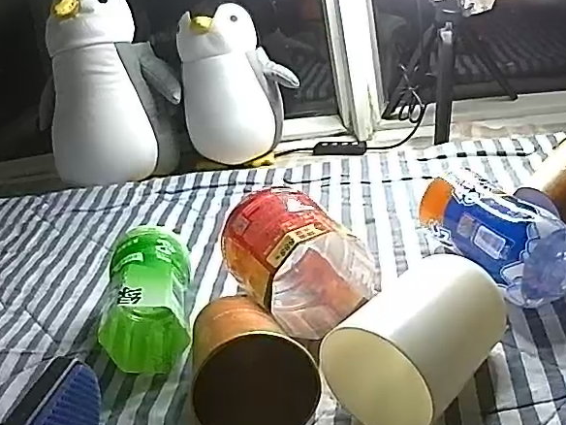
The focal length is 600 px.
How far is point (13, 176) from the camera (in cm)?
91.0
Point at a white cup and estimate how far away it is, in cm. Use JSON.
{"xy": [415, 345], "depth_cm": 29.8}
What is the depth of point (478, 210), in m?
0.439
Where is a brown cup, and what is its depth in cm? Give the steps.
Pixel: (253, 376)
Edges: (193, 372), (319, 372)
Size in pixels = 319 - 193 = 126 px
Real size: about 7.4 cm
Distance = focal length * real size / size in pixels = 600 * 7.4 / 126 = 35.2 cm
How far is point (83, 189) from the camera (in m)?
0.741
